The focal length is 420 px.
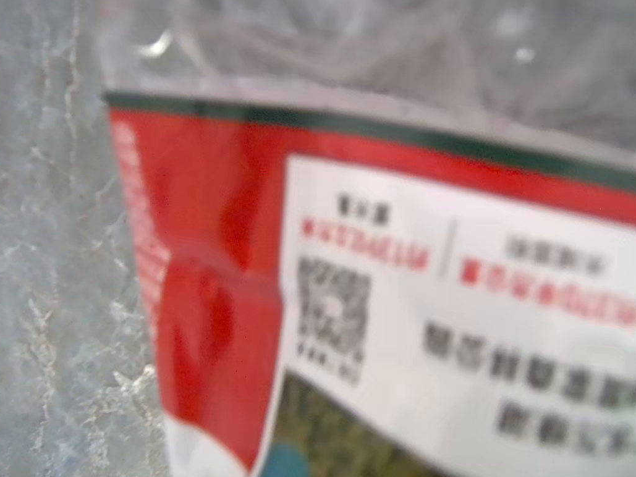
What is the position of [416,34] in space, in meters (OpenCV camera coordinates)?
(0.017, -0.031, 0.068)

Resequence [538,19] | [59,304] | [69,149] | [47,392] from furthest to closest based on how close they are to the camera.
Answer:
[47,392] → [59,304] → [69,149] → [538,19]

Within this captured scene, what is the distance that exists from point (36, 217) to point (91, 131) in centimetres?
3.4

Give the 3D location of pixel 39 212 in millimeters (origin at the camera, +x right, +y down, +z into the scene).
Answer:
(-72, -6, 118)

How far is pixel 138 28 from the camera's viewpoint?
0.283ft

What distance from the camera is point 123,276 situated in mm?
116

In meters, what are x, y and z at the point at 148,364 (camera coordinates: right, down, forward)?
(-0.049, 0.035, 0.127)

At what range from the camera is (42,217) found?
0.388 feet

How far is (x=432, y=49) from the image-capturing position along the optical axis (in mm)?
68

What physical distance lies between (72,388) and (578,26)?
16.6 centimetres

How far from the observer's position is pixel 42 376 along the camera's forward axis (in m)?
0.15

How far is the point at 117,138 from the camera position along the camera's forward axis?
0.325 feet

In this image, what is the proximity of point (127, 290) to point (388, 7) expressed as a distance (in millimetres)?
93

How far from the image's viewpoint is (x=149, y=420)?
0.453 ft

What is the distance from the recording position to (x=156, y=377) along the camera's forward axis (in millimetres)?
129

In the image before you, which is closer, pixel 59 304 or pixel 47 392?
pixel 59 304

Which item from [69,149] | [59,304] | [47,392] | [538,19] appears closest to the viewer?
[538,19]

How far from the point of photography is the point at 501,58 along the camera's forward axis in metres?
0.06

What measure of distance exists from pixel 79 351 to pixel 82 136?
6.7cm

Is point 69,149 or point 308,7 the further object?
point 69,149

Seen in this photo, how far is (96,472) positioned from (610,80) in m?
0.19
